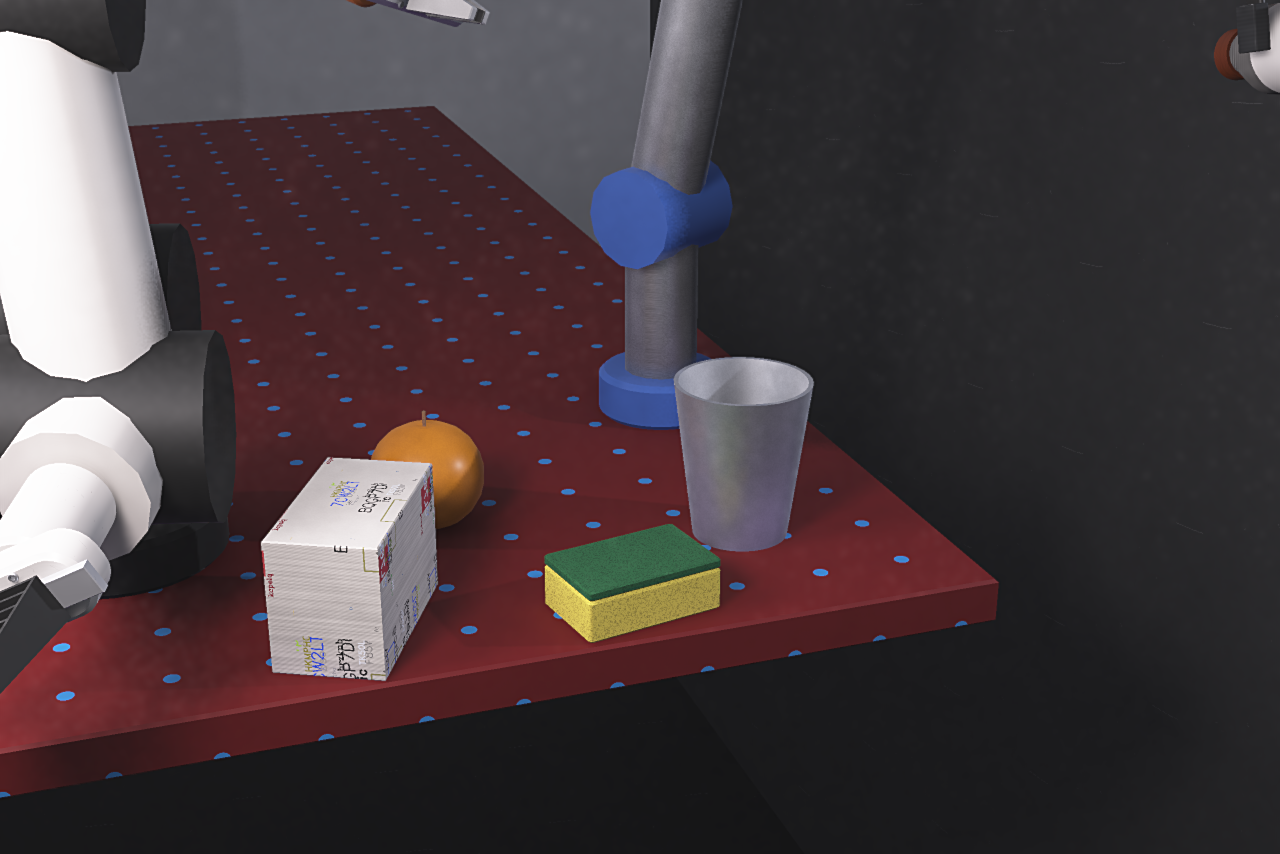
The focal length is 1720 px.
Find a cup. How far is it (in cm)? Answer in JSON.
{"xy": [741, 447], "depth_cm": 107.3}
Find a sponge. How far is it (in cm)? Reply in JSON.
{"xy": [632, 582], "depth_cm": 99.8}
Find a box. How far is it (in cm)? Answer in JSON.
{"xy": [350, 568], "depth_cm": 93.4}
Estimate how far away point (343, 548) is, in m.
0.930
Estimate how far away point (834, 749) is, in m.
2.188
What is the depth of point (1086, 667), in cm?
160.0
